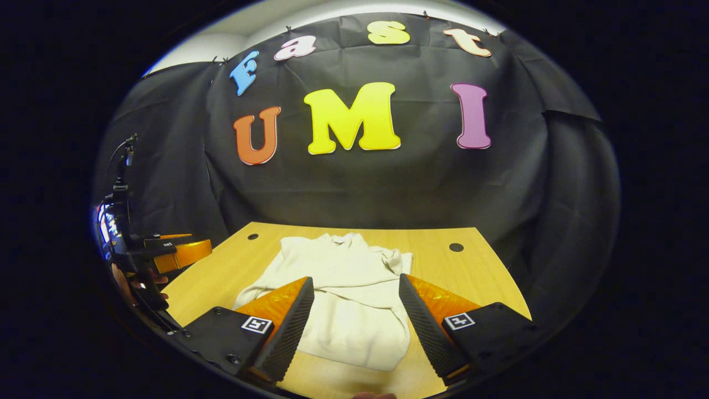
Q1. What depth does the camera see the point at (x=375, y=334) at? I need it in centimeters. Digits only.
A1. 25.2

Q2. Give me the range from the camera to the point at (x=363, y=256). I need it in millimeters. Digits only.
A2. 513

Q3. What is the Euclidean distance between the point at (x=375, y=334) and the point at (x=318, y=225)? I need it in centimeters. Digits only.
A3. 61.4

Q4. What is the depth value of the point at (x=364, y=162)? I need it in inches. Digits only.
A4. 25.2

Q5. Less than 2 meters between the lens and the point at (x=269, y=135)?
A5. yes

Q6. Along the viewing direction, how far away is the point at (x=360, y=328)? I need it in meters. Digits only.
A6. 0.268

